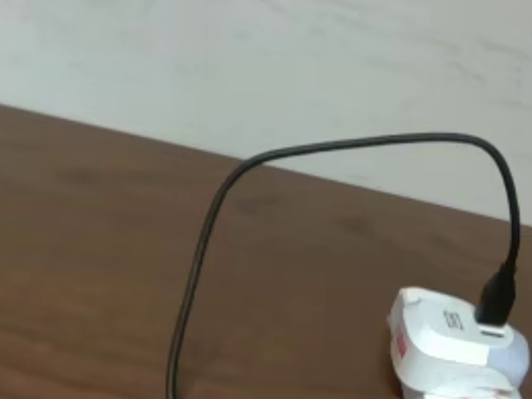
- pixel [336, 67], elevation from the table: 10.3 cm.
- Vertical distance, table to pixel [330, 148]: 3.3 cm.
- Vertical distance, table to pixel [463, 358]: 4.8 cm.
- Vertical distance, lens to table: 24.3 cm.
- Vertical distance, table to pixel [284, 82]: 8.0 cm.
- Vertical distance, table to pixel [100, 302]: 0.0 cm.
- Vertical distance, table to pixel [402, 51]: 12.9 cm.
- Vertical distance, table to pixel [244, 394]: 0.0 cm.
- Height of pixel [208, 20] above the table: 11.5 cm.
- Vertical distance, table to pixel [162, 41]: 9.0 cm.
